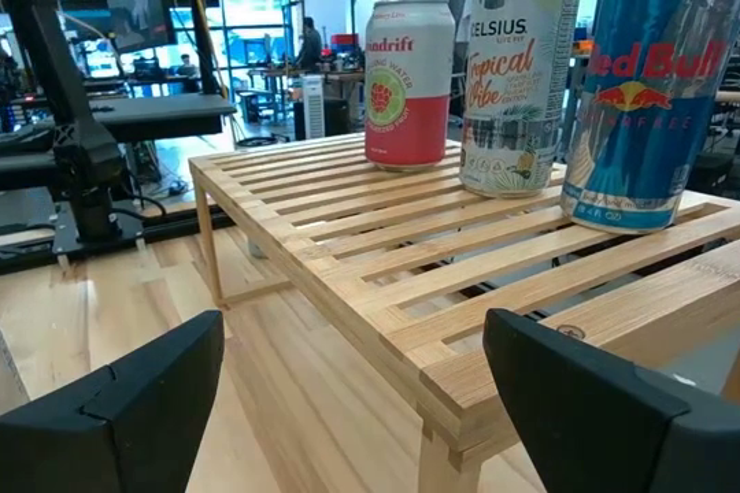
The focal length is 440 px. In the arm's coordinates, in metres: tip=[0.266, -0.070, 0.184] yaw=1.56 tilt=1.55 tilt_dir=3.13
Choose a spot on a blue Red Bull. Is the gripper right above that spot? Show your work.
Blue Red Bull: at (663, 39)
Spot straight below the gripper: below the picture
Offset right in the picture ≈ 0.139 m
Offset up in the picture ≈ 0.108 m
Picture right, in the arm's axes = (cos(yaw), sin(yaw)) = (cos(1.56), sin(1.56)) = (0.011, 1.000)
Picture up, in the arm's axes = (-sin(yaw), cos(yaw)) = (-1.000, 0.011)
Move = offset right × picture right + offset up × picture up = 0.139 × (0.011, 1.000) + 0.108 × (-1.000, 0.011) = (-0.106, 0.140) m
New position = tip + move = (0.266, -0.070) + (-0.106, 0.140) = (0.160, 0.070) m
Distance to move = √((-0.106)² + 0.140²) = 0.176 m
Lined up (within 0.02 m)? 0.176 ≥ 0.02, so no
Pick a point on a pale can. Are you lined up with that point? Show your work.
Pale can: at (520, 48)
Spot straight below the gripper: below the picture
Offset right in the picture ≈ 0.105 m
Offset up in the picture ≈ 0.169 m
Picture right, in the arm's axes = (cos(yaw), sin(yaw)) = (cos(1.56), sin(1.56)) = (0.011, 1.000)
Picture up, in the arm's axes = (-sin(yaw), cos(yaw)) = (-1.000, 0.011)
Move = offset right × picture right + offset up × picture up = 0.105 × (0.011, 1.000) + 0.169 × (-1.000, 0.011) = (-0.168, 0.107) m
New position = tip + move = (0.266, -0.070) + (-0.168, 0.107) = (0.098, 0.037) m
Distance to move = √((-0.168)² + 0.107²) = 0.199 m
Lined up (within 0.02 m)? 0.199 ≥ 0.02, so no
